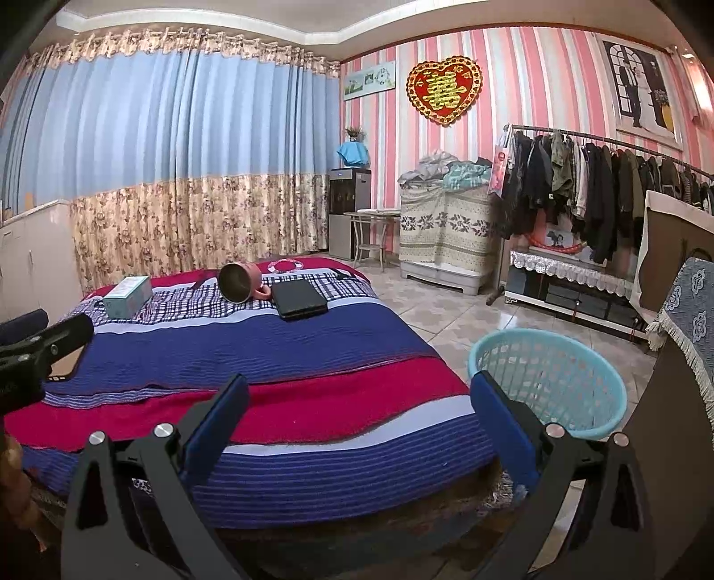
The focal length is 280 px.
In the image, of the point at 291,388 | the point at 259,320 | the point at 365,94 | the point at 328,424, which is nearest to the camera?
the point at 328,424

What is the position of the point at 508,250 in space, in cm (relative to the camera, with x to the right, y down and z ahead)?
(120.4, -34.7, 196.3)

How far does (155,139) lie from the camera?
162.6 centimetres

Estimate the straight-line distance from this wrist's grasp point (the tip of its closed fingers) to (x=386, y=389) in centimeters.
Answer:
16.2

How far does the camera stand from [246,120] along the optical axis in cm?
219.2

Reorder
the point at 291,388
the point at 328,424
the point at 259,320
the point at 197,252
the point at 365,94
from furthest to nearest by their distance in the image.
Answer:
1. the point at 365,94
2. the point at 197,252
3. the point at 259,320
4. the point at 291,388
5. the point at 328,424

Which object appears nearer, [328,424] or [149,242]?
[328,424]

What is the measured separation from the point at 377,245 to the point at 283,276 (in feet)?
7.702

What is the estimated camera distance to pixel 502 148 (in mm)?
1543

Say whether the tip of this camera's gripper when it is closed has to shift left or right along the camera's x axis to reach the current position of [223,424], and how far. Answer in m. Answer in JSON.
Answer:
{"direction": "left", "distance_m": 0.050}

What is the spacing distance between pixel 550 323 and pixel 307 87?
3361 mm

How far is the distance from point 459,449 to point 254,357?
257 mm

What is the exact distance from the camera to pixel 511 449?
69 mm

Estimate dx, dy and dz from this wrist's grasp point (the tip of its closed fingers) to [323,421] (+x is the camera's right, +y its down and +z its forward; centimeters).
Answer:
(-3.4, 8.2, 10.5)

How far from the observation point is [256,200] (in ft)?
8.454

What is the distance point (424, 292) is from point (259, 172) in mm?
1992

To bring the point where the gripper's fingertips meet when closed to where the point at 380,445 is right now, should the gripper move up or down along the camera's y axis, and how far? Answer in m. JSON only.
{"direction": "down", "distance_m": 0.095}

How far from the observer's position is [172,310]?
1.438ft

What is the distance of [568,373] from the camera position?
1.152ft

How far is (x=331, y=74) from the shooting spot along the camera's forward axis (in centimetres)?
266.0

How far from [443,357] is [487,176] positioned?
1.351 meters

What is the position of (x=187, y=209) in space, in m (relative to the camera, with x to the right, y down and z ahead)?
(-1.552, -0.756, 2.067)

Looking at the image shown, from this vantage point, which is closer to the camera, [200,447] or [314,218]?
[200,447]

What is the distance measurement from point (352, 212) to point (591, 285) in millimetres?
2384

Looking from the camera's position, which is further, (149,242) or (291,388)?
(149,242)

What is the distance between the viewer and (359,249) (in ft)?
9.606

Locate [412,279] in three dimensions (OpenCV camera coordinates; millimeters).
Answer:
(467, -115, 2354)
